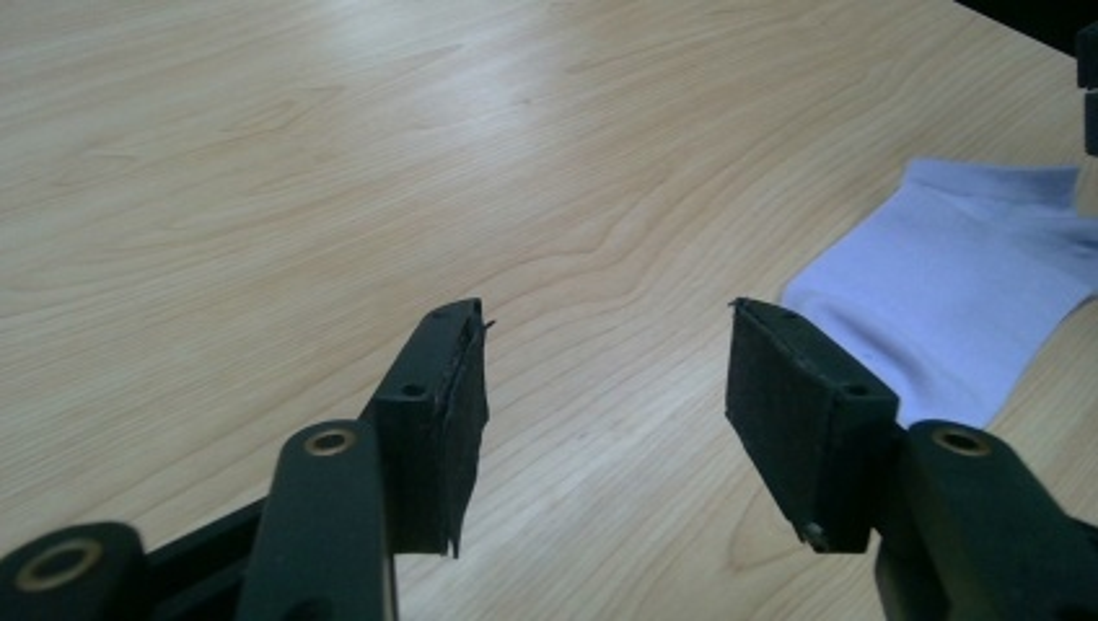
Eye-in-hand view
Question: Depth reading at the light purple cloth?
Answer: 23.0 cm

